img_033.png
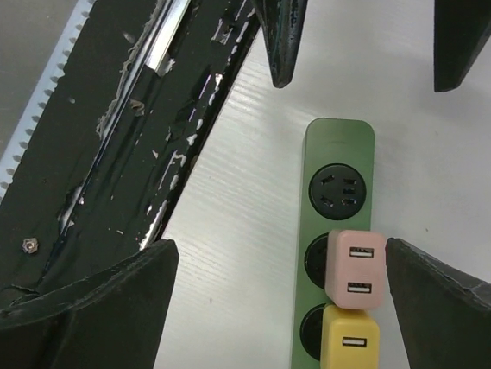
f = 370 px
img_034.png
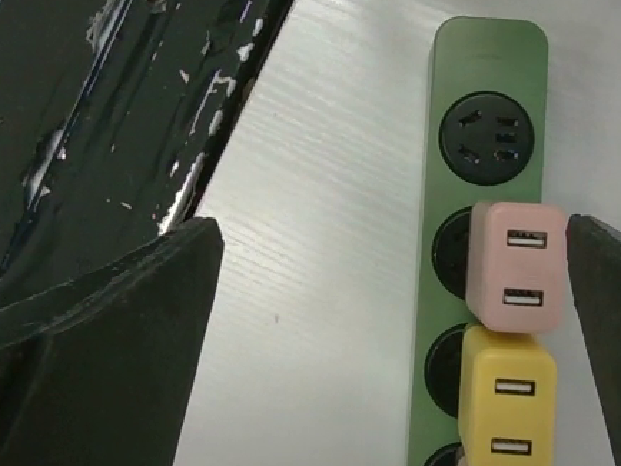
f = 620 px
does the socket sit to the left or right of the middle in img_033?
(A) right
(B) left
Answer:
A
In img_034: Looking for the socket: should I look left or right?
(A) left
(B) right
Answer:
B
